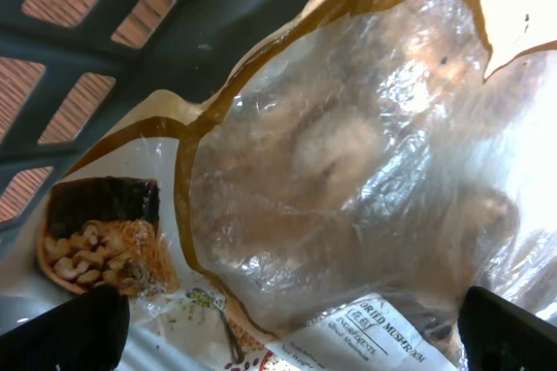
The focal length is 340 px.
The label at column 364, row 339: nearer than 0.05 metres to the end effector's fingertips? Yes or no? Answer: Yes
